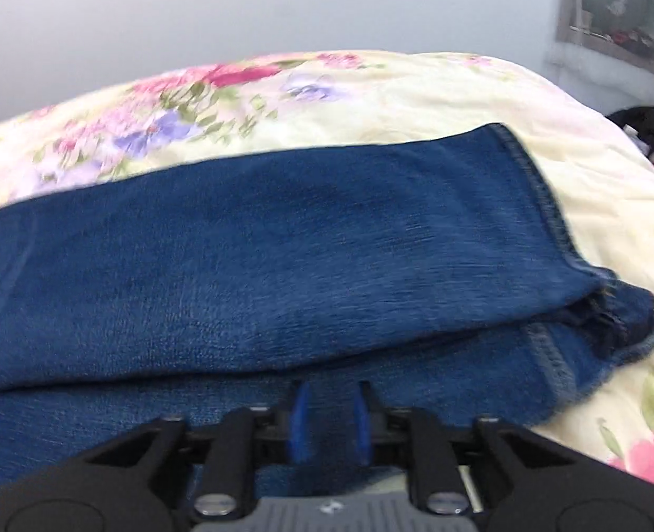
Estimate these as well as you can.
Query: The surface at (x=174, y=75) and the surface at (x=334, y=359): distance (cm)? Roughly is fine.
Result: 58 cm.
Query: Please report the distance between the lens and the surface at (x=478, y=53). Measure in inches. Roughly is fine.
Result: 59 in.
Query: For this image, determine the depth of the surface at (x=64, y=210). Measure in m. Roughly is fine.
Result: 0.28 m.
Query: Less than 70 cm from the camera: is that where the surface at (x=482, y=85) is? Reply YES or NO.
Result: YES.
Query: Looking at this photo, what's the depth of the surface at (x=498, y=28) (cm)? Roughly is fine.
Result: 143 cm.
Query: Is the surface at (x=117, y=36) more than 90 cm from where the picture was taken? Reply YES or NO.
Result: YES.
